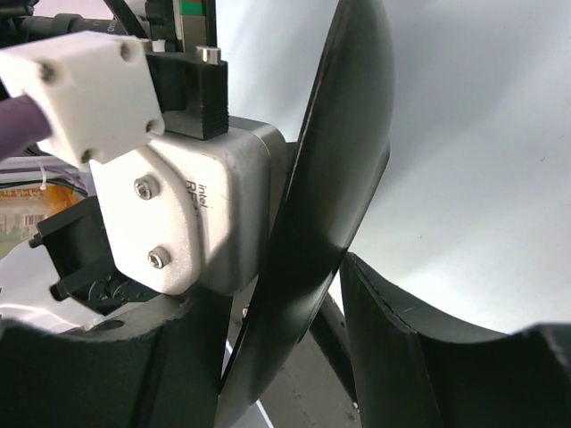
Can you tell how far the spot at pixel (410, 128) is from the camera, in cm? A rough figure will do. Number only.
22
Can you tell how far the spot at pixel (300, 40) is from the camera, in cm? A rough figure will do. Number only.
27
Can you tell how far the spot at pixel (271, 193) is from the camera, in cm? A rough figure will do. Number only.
11
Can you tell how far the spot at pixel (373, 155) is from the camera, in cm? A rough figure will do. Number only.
12
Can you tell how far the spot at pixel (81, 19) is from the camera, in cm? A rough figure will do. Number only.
14
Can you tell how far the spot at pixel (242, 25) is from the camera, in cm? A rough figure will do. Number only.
31
